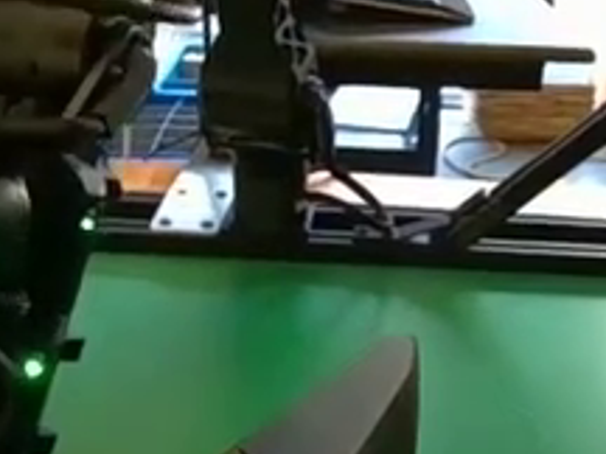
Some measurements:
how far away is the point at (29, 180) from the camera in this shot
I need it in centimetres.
Around 33.4 centimetres.

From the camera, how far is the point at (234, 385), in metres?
About 0.580 metres from the camera.

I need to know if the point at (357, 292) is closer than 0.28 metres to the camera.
no

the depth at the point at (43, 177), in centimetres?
The point at (43, 177) sits about 33.8 centimetres away.

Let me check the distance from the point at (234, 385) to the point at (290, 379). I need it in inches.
I get 1.4 inches.

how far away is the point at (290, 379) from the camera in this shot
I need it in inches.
Maybe 23.1 inches.

